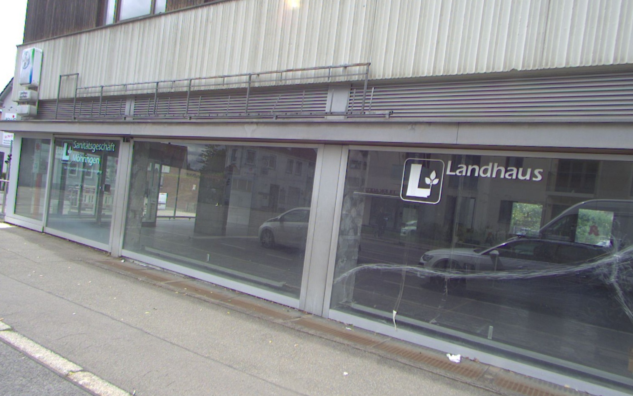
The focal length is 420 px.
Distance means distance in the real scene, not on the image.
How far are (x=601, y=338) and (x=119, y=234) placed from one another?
852 cm

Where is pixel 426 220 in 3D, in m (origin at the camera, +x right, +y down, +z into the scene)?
(4.64, 0.90, 17.35)

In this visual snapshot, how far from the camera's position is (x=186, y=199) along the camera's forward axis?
2803 centimetres

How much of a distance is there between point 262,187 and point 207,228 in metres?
2.27

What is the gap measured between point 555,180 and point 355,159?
35.1ft

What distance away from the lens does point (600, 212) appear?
42.1 ft

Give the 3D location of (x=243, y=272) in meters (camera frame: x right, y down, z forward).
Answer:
(-1.28, 1.27, 7.34)

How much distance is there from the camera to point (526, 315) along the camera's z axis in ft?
21.9

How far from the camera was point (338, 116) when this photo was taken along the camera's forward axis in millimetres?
5469

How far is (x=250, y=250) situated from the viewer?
10809 mm

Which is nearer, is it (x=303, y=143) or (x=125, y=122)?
(x=303, y=143)

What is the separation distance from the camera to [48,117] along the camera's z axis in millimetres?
10332

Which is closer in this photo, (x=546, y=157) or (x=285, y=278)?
(x=546, y=157)

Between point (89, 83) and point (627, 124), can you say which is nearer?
point (627, 124)

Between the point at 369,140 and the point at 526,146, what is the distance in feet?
5.70

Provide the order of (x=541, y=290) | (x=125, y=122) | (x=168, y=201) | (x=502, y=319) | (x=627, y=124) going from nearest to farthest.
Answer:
(x=627, y=124)
(x=502, y=319)
(x=125, y=122)
(x=541, y=290)
(x=168, y=201)

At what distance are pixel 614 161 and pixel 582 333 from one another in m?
3.19

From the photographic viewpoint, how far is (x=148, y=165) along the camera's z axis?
28.2 feet

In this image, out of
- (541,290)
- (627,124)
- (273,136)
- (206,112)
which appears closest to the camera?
(627,124)

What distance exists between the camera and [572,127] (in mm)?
3844

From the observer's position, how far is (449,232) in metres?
9.88

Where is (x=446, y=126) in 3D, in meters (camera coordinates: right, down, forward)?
(1.41, -0.74, 4.50)

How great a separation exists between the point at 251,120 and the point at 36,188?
7320 mm
